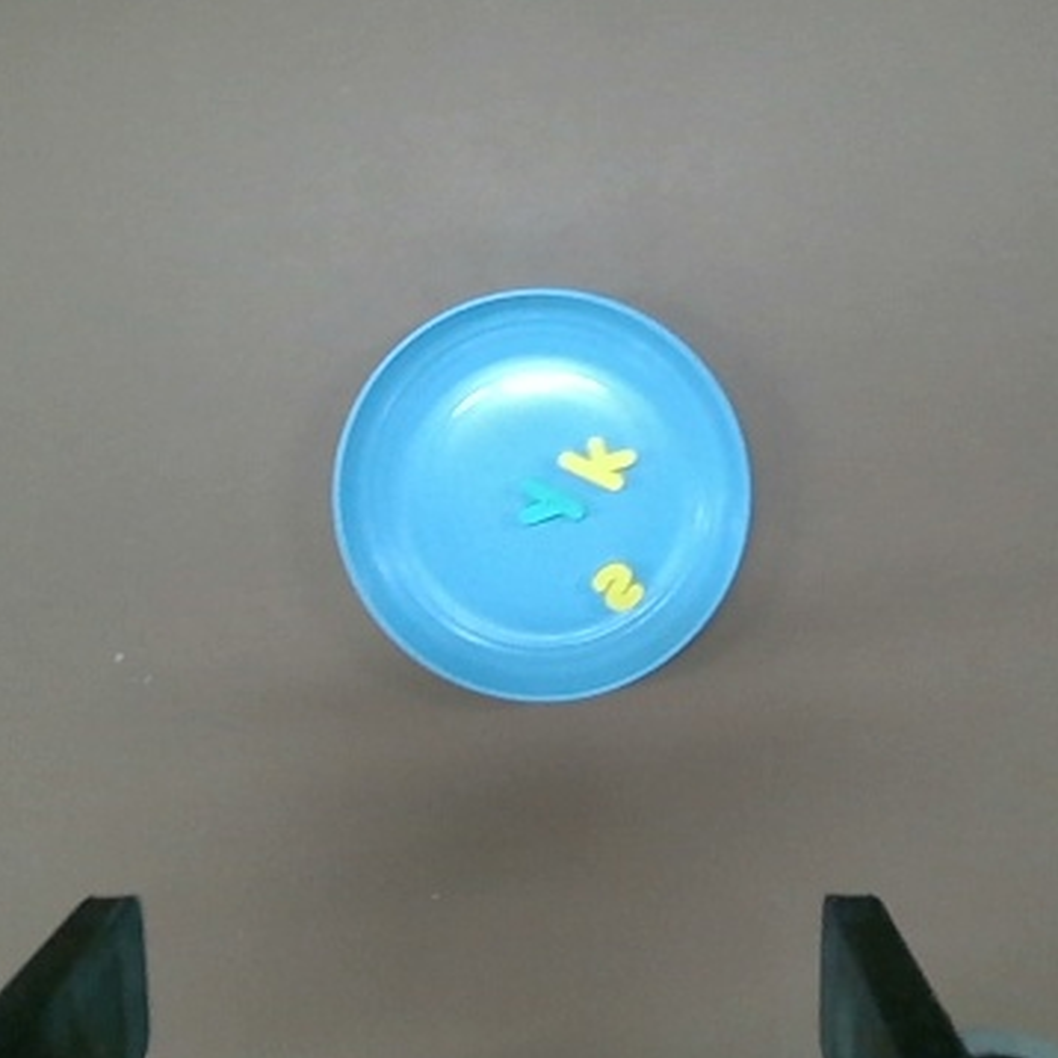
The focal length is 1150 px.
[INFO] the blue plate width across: 20 cm
